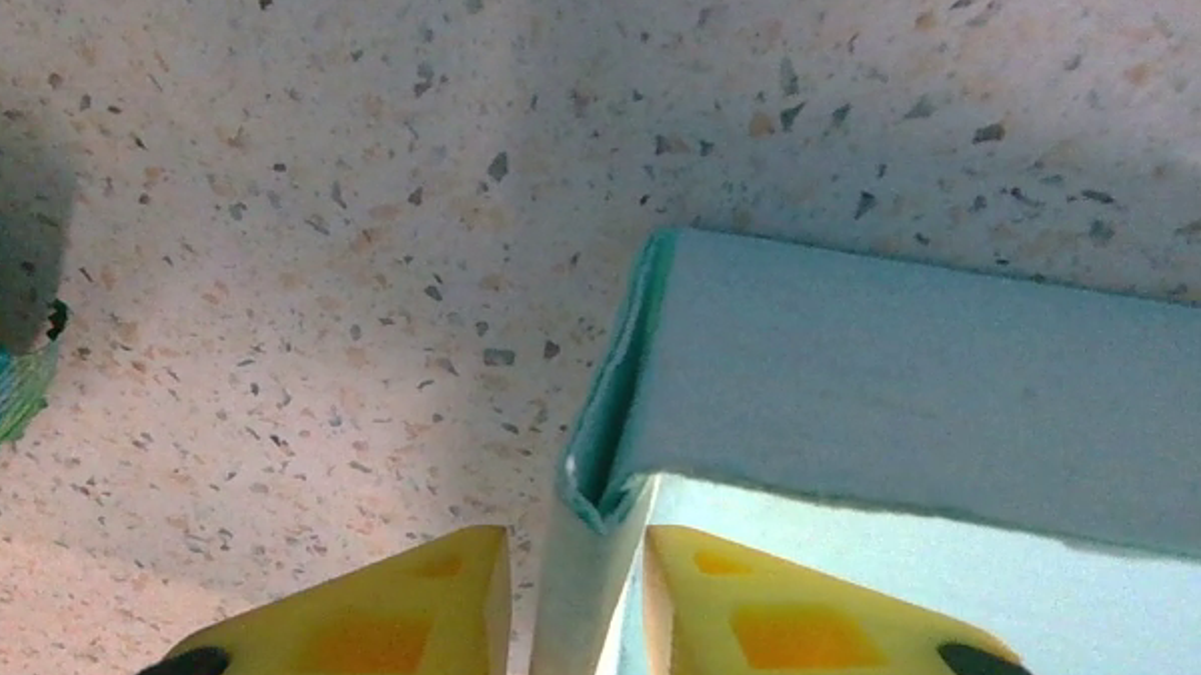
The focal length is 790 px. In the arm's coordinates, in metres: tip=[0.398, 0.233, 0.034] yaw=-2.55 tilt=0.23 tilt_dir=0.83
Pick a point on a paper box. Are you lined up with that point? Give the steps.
Paper box: pixel (973, 447)
Spot straight below the gripper: (577, 567)
Offset right in the image ≈ 0.035 m
Offset up in the image ≈ 0.029 m
Image right, in the arm's axes = (cos(yaw), sin(yaw)) = (cos(-2.55), sin(-2.55)) = (-0.830, -0.558)
Image up, in the arm's axes = (-sin(yaw), cos(yaw)) = (0.558, -0.830)
Move = offset right · image right + offset up · image up = 0.035 · (-0.830, -0.558) + 0.029 · (0.558, -0.830) = (-0.013, -0.044) m
Goal = tip + move = (0.398, 0.233) + (-0.013, -0.044) = (0.385, 0.189) m
Length of the move = √((-0.013)² + (-0.044)²) = 0.046 m
Lined up (within 0.02 m)? 0.046 ≥ 0.02, so no
